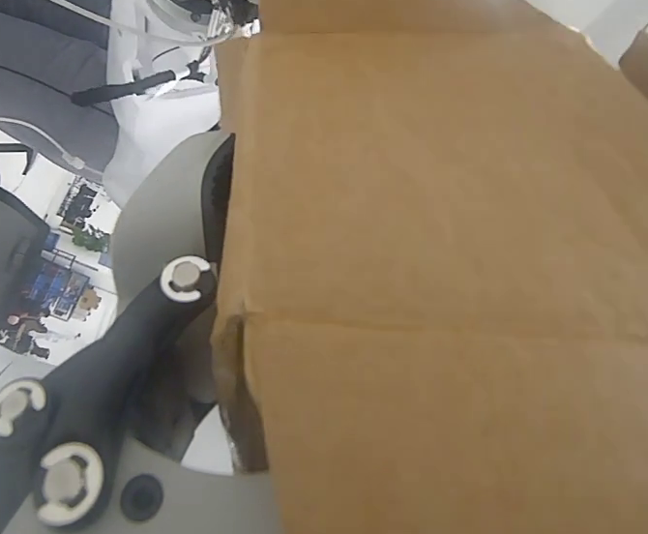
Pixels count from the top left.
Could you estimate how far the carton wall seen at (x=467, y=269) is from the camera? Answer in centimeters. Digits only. 7.7
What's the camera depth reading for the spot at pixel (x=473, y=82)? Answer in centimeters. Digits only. 10.0
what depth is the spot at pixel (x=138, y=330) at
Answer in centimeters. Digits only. 7.7
